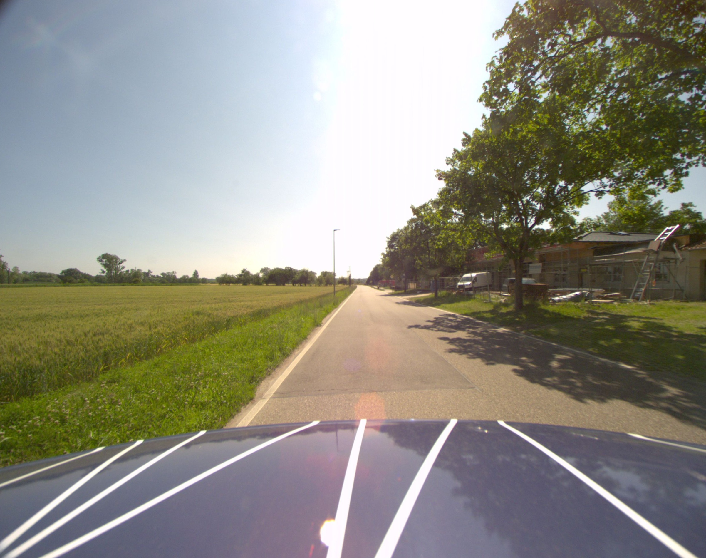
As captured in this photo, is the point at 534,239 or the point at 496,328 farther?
the point at 534,239

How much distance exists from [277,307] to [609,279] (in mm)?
26829

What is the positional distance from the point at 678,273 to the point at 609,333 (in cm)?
1655

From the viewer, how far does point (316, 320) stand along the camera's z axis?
1070 cm

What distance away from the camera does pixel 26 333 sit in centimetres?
724

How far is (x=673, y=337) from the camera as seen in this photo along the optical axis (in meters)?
6.99

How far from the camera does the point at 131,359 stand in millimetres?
5469

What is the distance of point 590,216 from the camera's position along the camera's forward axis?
42.3 ft

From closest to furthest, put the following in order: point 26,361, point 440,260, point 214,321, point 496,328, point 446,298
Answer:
point 26,361 → point 214,321 → point 496,328 → point 446,298 → point 440,260

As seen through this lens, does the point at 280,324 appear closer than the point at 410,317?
Yes

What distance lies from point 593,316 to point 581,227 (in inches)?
205

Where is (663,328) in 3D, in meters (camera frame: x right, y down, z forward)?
(9.98, 1.57, 8.09)

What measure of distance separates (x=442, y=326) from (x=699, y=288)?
19.3 metres

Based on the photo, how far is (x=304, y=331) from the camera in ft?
28.8

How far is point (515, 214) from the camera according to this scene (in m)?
11.2

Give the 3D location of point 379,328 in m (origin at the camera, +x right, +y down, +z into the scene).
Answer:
(0.97, 1.79, 9.49)

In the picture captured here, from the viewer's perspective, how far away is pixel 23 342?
19.3 feet

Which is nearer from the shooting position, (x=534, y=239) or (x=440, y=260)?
(x=534, y=239)

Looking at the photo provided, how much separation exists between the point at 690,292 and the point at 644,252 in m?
3.97

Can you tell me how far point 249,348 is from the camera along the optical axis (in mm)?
6513

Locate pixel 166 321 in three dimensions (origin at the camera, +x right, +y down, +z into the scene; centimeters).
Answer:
(-574, 131, 853)

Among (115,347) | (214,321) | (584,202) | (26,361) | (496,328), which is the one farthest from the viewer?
(584,202)

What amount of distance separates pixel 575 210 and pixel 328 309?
13.6m
